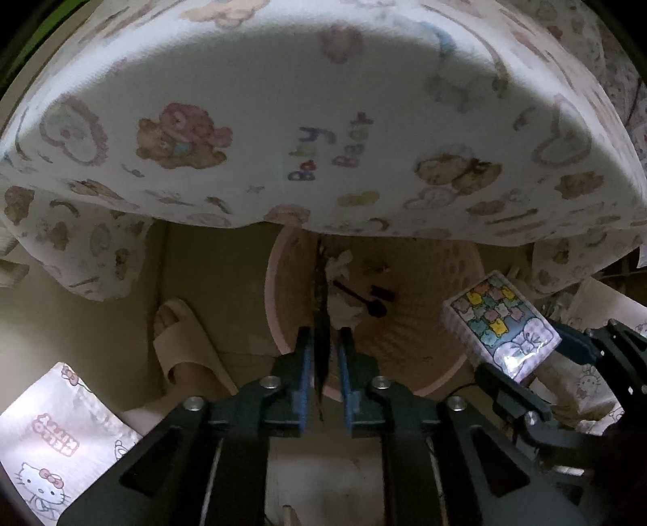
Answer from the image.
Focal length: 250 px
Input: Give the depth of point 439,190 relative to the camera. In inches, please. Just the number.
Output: 3.8
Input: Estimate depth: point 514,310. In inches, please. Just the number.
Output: 4.6
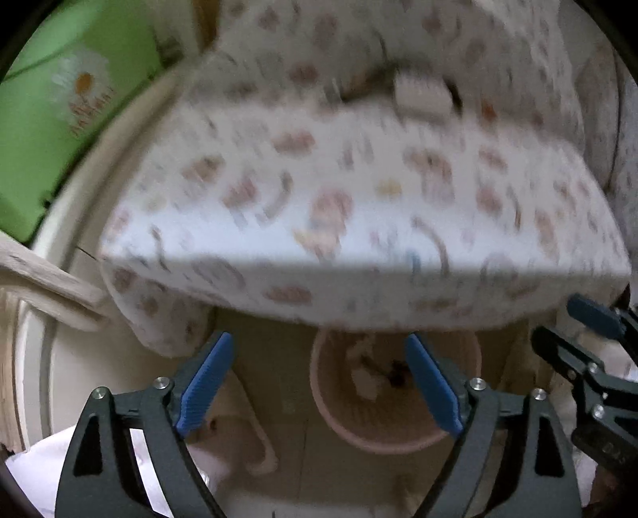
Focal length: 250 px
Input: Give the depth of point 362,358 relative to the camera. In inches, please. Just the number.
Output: 19.0
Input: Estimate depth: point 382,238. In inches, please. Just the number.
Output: 5.0
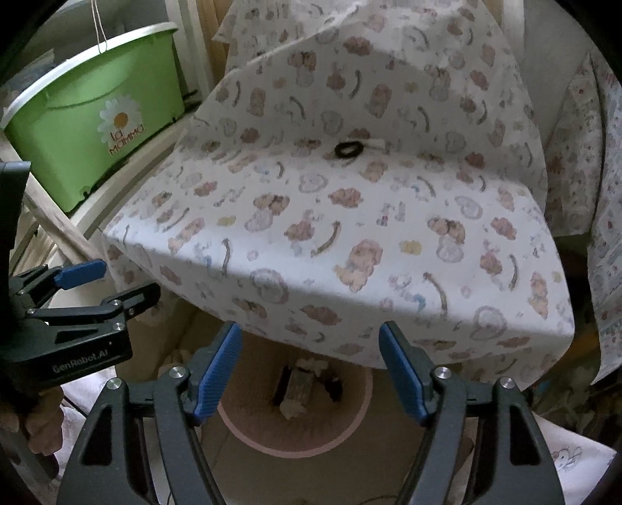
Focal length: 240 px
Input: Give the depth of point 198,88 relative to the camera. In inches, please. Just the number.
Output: 17.4
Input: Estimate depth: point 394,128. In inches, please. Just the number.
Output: 10.2
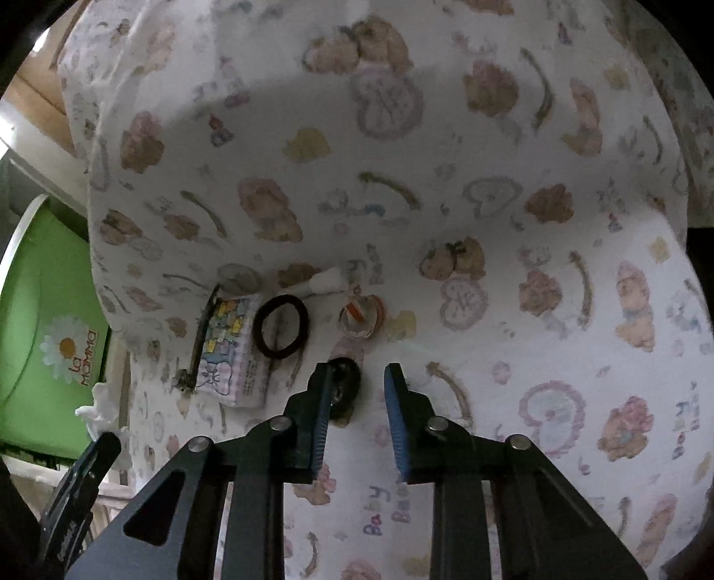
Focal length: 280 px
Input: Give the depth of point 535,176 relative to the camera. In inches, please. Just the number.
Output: 4.0
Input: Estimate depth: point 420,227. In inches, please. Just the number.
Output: 5.5
